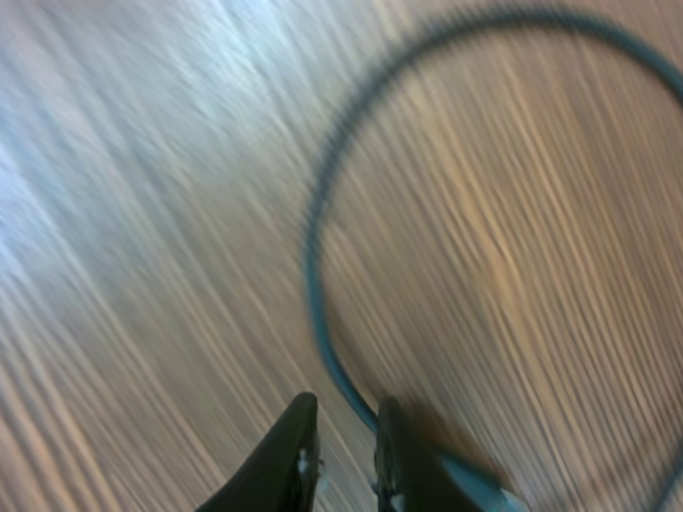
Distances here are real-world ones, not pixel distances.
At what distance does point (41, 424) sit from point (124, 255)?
0.054 meters

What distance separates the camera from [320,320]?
13.7 cm

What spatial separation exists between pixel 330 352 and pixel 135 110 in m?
0.088

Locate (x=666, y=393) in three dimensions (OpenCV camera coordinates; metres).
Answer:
(0.107, 0.045, 0.147)

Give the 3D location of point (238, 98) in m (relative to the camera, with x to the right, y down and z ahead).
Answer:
(-0.029, -0.044, 0.130)

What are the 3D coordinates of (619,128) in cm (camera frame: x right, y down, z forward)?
(8.6, -3.9, 14.0)

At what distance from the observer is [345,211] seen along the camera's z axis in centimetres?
13.5

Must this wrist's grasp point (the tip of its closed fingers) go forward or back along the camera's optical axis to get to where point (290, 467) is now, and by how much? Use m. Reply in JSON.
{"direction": "back", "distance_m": 0.024}

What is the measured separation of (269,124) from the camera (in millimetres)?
131

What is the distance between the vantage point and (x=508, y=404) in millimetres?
143

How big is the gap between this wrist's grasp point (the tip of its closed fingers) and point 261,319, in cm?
4.9

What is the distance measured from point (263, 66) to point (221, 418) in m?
0.102

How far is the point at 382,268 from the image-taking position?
5.39 inches

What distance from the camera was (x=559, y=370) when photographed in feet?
0.472

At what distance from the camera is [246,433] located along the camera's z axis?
0.137 meters

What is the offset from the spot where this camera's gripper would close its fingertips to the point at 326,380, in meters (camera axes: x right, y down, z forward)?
(-0.006, 0.003, 0.043)

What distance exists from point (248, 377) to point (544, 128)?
0.116 m

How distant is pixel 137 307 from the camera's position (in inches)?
5.20

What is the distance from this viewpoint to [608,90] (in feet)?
0.454

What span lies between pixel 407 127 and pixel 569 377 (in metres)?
0.094

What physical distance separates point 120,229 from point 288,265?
1.88 inches

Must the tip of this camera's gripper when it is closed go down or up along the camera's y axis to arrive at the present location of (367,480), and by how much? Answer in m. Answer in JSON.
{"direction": "down", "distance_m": 0.035}
